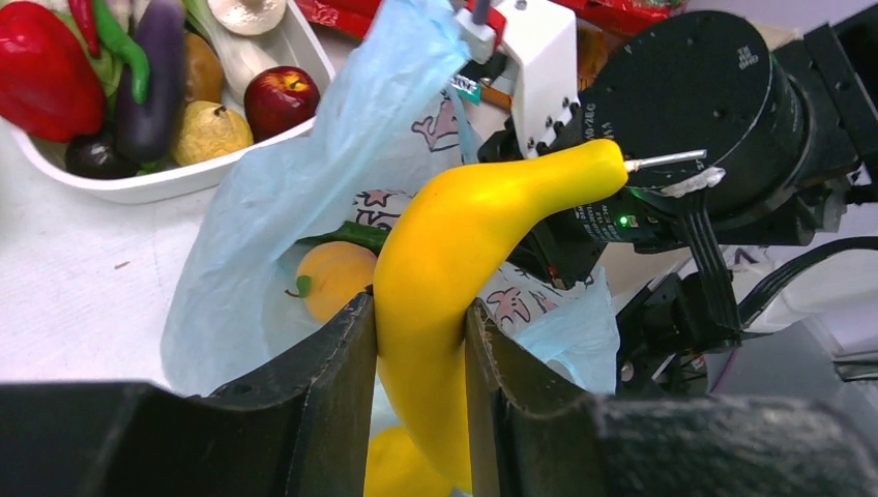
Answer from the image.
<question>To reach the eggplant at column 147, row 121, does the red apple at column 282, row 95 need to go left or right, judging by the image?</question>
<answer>Left.</answer>
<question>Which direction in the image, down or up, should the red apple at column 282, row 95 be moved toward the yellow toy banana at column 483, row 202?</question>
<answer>Down.</answer>
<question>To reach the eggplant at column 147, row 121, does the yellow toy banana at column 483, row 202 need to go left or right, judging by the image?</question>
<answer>Left.</answer>
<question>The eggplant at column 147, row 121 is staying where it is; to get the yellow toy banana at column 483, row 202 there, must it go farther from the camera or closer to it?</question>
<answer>Farther.</answer>
